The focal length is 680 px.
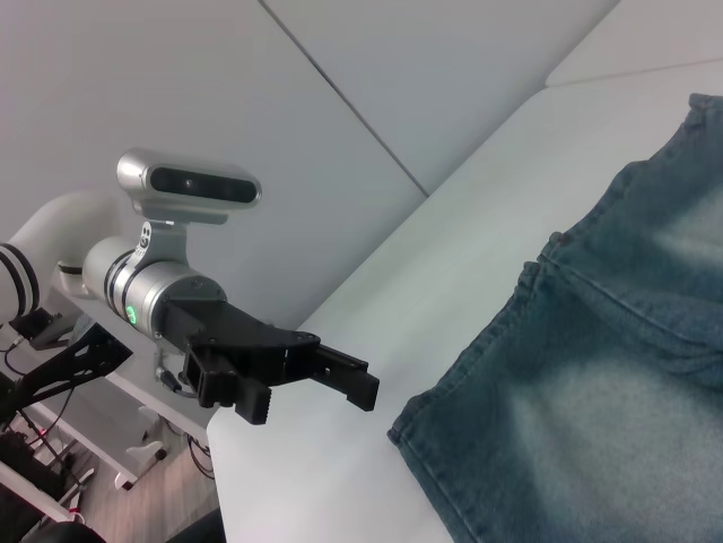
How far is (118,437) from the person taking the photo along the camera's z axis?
3.097 metres

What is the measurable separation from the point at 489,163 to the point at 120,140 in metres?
0.422

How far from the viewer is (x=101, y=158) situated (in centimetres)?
76.5

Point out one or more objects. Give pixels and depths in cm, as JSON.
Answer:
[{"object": "hem", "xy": [471, 362], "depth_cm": 51.5}]

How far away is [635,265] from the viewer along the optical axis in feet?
1.512

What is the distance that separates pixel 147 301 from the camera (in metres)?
0.467

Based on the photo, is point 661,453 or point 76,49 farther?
point 76,49

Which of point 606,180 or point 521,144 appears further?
point 521,144

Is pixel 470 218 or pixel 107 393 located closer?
pixel 470 218

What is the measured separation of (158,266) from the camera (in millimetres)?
498

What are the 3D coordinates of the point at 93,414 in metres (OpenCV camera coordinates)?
(-1.223, 0.627, 3.064)

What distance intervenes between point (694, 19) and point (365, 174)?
39.2cm

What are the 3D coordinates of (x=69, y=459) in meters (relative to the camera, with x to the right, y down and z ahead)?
(-1.647, 1.027, 3.805)

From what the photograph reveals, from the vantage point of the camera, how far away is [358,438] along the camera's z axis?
0.555 metres

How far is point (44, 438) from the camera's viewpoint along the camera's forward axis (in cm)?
372.3

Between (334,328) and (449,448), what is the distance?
12.68 inches

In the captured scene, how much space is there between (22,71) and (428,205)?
1.553 feet

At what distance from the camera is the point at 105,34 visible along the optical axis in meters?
0.740
